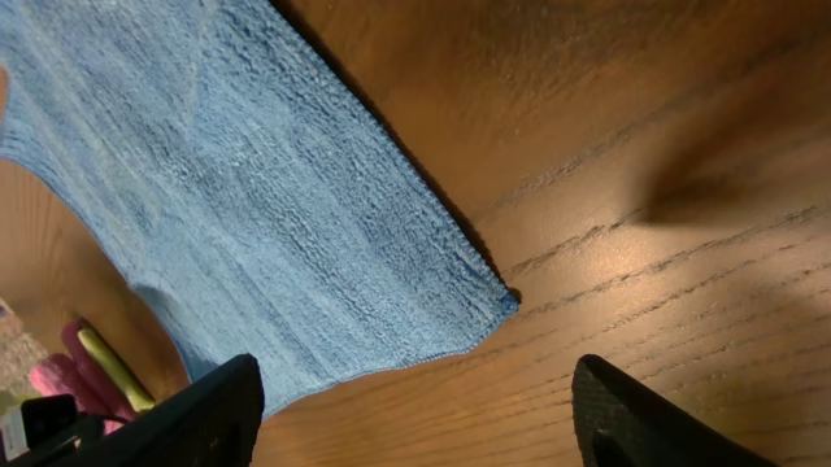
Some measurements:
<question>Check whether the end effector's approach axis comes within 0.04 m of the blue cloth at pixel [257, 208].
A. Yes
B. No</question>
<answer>B. No</answer>
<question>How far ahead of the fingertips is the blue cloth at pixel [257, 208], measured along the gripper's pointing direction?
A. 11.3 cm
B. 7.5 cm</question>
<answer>A. 11.3 cm</answer>
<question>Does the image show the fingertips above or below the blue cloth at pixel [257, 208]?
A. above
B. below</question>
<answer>B. below</answer>
